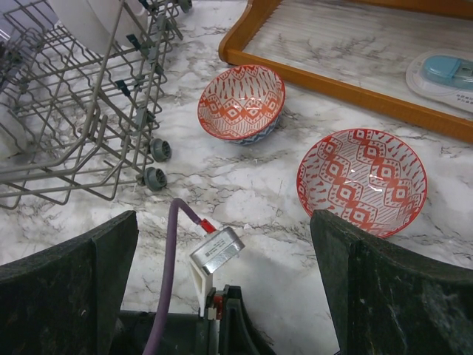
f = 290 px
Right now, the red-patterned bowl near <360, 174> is 0.234m from the gripper tips.
